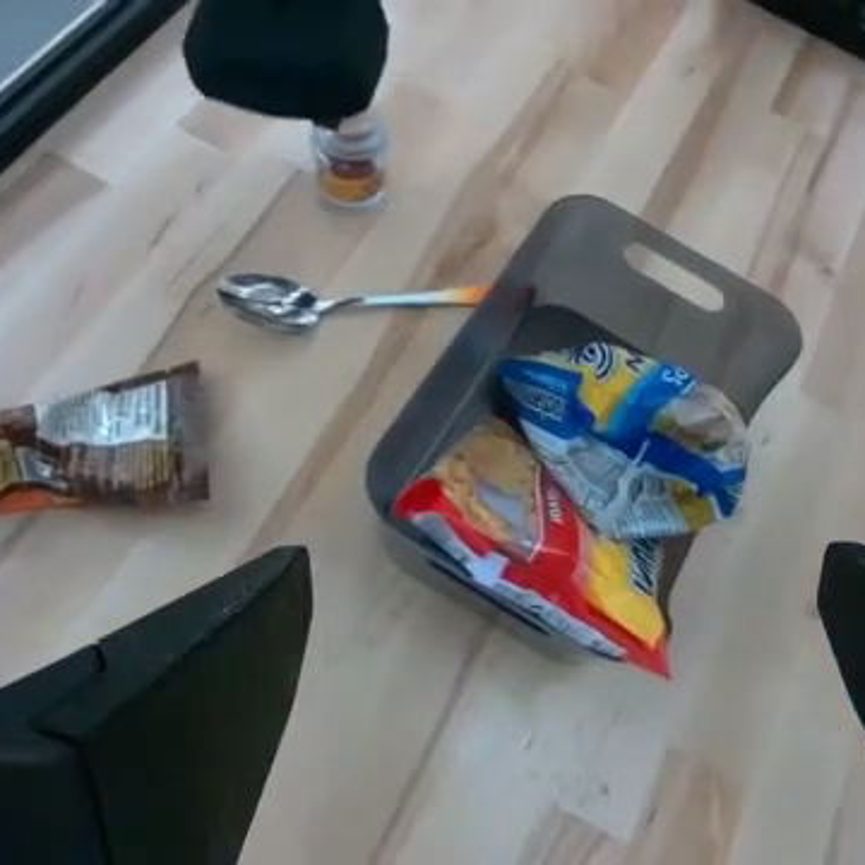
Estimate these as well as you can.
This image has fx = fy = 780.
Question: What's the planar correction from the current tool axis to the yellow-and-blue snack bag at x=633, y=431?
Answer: Right by 42 mm, down by 47 mm.

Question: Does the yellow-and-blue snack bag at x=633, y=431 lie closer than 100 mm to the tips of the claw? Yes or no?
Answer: No.

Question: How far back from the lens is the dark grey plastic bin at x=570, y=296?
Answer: ~436 mm.

